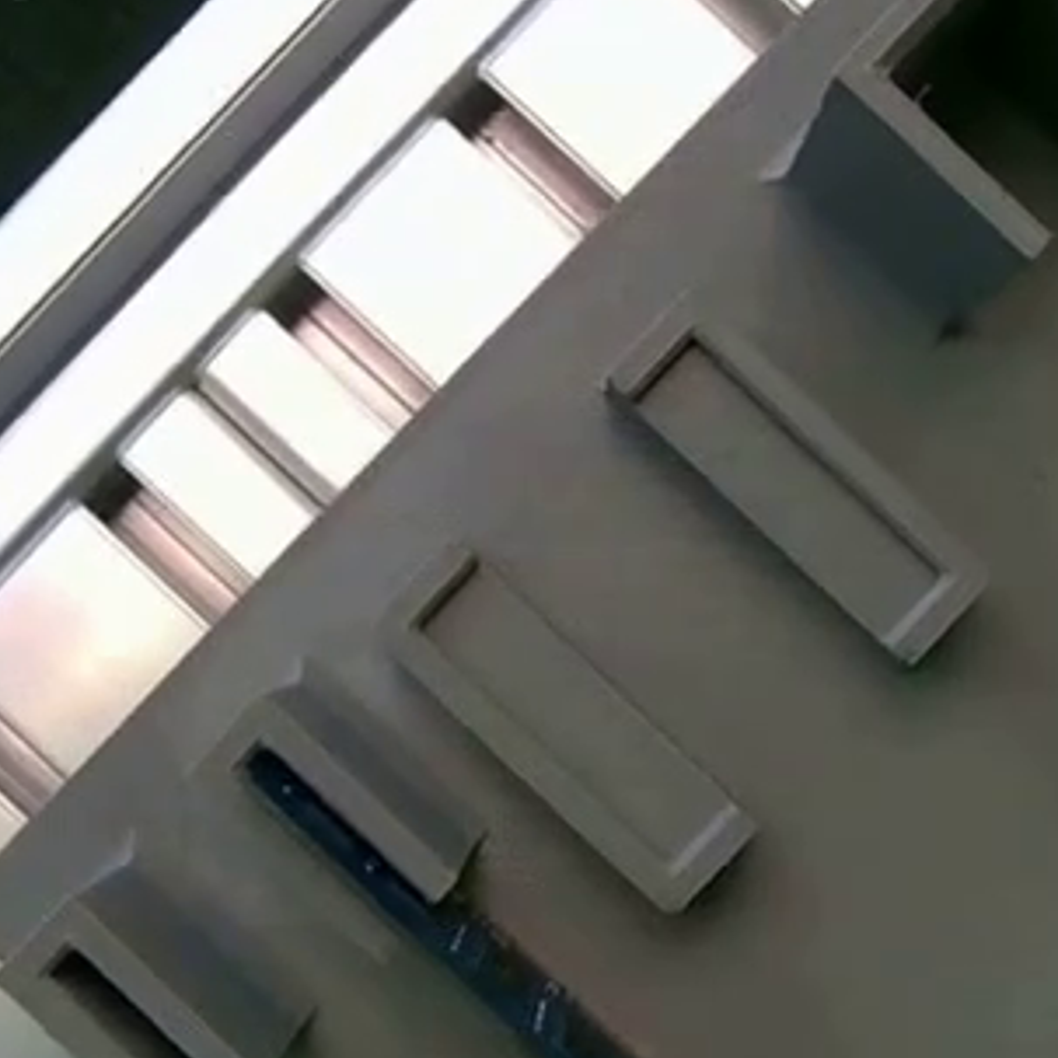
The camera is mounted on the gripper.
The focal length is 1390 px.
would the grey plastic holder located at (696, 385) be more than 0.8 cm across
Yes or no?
Yes
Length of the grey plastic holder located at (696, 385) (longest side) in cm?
Approx. 6 cm
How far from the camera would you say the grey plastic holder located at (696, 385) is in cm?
Approx. 19 cm
